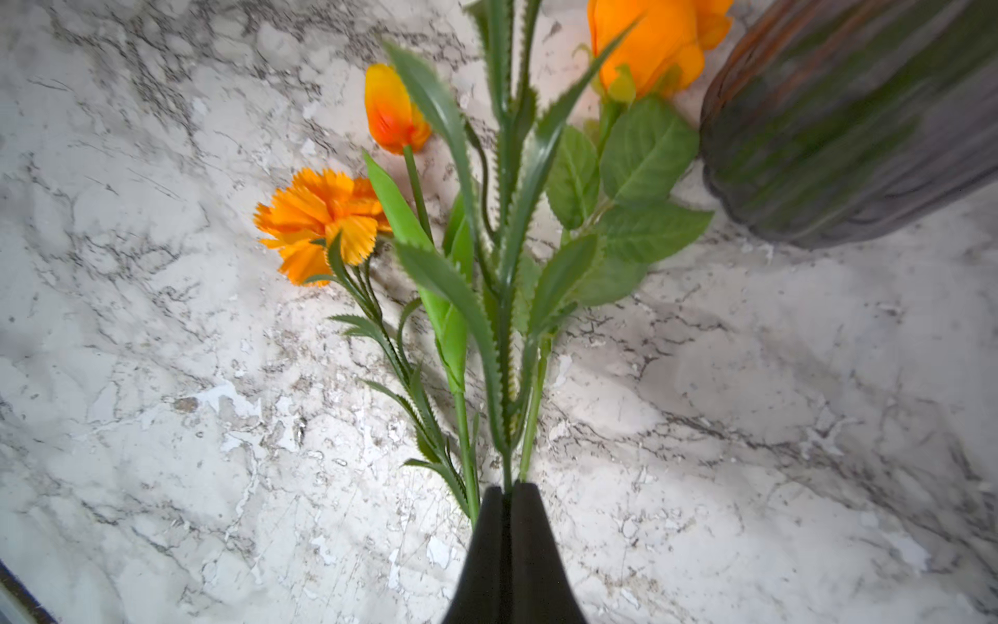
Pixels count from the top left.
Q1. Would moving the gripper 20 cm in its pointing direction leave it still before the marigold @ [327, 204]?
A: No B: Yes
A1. A

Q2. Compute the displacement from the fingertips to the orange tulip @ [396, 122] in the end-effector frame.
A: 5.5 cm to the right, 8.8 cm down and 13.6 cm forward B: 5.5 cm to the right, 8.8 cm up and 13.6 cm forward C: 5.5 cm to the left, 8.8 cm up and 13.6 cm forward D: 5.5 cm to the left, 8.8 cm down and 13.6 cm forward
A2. C

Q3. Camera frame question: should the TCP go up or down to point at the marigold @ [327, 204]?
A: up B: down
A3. A

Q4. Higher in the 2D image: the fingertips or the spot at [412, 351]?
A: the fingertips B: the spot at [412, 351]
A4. B

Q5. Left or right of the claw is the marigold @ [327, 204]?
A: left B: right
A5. A

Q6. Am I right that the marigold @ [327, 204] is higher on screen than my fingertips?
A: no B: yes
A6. B

